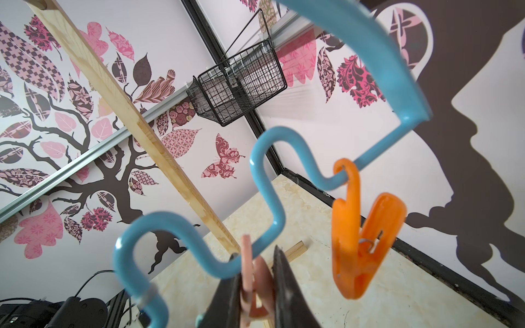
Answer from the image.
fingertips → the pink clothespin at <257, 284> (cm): 1.4
